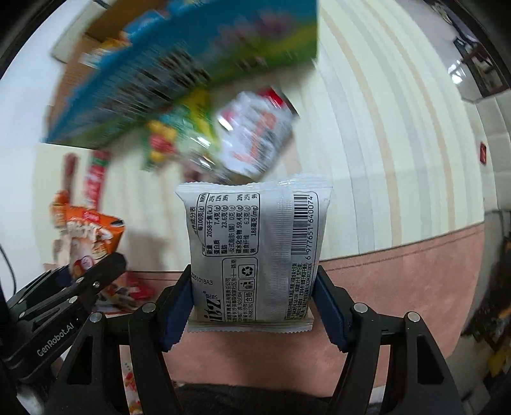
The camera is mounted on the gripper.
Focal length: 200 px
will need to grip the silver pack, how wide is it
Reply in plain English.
About 6.5 cm across.

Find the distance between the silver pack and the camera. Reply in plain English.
Depth: 9.3 cm.

